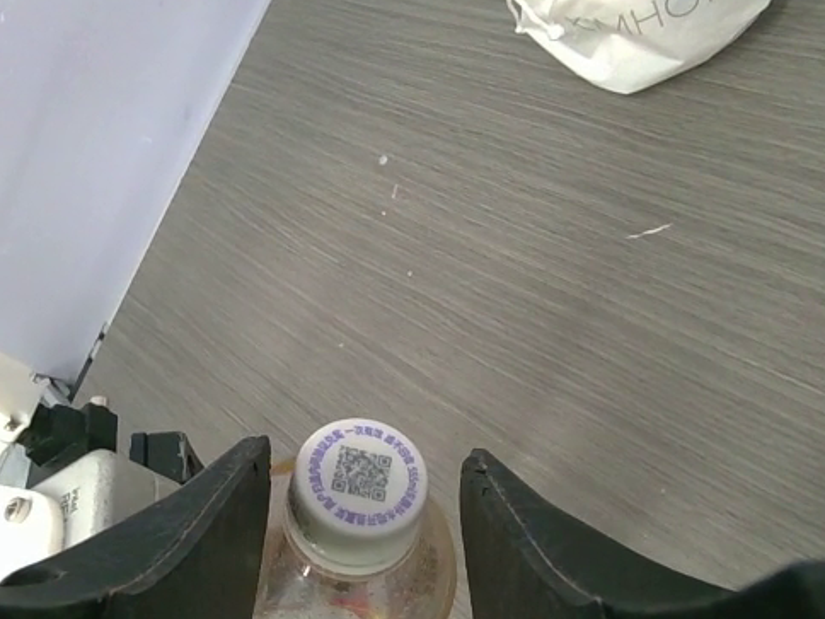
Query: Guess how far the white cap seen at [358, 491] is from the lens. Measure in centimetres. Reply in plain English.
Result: In camera coordinates, the white cap seen at [358, 491] has a depth of 13.7 cm.
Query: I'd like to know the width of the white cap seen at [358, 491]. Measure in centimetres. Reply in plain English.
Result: The real width of the white cap seen at [358, 491] is roughly 2.7 cm.
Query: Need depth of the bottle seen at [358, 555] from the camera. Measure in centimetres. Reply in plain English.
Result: The bottle seen at [358, 555] lies at roughly 13.8 cm from the camera.
